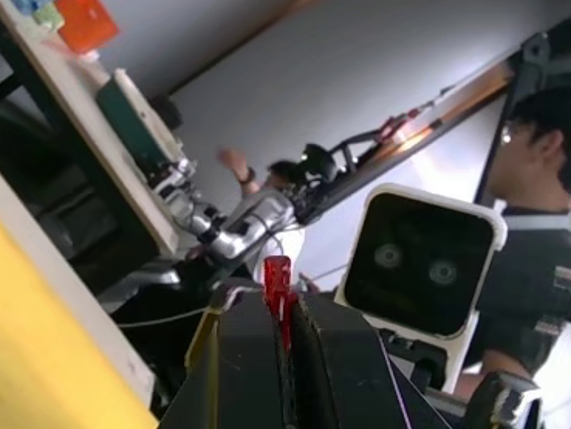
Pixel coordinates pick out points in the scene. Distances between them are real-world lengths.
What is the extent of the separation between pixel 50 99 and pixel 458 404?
1149mm

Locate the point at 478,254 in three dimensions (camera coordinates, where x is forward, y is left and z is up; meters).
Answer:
(0.196, -0.060, -0.013)

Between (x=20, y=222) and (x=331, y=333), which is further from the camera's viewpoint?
(x=20, y=222)

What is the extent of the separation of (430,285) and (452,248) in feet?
0.04

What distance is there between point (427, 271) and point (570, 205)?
969 millimetres

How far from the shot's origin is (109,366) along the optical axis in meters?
0.55

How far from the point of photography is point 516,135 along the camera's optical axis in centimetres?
110.2

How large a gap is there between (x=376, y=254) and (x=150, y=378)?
508 millimetres

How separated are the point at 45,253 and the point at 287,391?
22.69 inches

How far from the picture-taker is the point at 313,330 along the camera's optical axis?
0.08 metres

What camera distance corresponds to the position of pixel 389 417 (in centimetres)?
6.6

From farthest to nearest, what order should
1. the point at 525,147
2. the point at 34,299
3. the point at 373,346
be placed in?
the point at 525,147 → the point at 34,299 → the point at 373,346

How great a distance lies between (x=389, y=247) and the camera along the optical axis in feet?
0.67

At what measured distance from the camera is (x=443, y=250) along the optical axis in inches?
7.81

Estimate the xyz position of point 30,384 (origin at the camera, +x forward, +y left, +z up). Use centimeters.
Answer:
(38.8, 17.3, -11.5)

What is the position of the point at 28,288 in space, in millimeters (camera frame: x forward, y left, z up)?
(491, 217, -62)

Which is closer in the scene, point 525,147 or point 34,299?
point 34,299

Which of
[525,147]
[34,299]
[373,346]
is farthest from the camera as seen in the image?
[525,147]

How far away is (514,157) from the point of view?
3.583 feet

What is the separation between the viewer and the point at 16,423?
13.51 inches

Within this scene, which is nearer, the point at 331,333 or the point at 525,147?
the point at 331,333

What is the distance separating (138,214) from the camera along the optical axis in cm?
124.1
